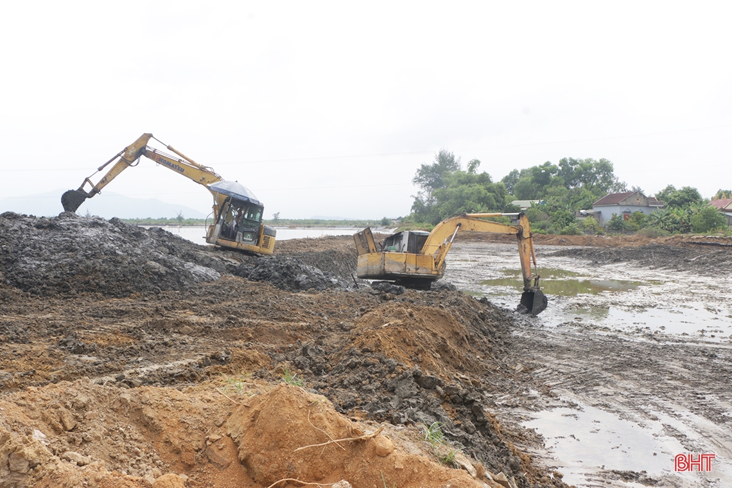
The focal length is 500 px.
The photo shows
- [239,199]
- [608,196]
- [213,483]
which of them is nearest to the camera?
[213,483]

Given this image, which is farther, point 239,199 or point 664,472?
point 239,199

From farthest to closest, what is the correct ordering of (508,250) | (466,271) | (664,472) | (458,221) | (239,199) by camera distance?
(508,250) > (466,271) > (239,199) > (458,221) > (664,472)

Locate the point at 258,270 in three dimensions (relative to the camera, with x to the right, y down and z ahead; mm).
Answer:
(-3064, 741, 14164)

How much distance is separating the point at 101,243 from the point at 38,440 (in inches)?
412

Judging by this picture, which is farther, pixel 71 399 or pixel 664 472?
pixel 664 472

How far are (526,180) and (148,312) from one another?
198 feet

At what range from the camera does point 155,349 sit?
6.21 metres

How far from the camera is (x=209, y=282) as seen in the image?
1254 cm

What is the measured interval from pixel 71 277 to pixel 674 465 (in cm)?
1065

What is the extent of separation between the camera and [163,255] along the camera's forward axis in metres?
12.7

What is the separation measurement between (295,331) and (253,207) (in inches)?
410

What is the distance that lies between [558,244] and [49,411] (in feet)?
117

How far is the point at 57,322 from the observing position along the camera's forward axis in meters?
7.34

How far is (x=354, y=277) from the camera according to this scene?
21.1 metres

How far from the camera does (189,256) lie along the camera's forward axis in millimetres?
14641

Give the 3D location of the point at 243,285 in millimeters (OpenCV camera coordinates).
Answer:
(-3053, 1034, 12406)

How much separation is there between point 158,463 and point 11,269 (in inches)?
369

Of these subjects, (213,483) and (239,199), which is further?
(239,199)

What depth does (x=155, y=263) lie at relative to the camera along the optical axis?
11.9m

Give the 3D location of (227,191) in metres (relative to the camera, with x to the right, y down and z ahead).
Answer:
(-4.67, -1.77, 16.78)

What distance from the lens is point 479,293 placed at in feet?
52.7

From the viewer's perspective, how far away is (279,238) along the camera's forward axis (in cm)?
4359
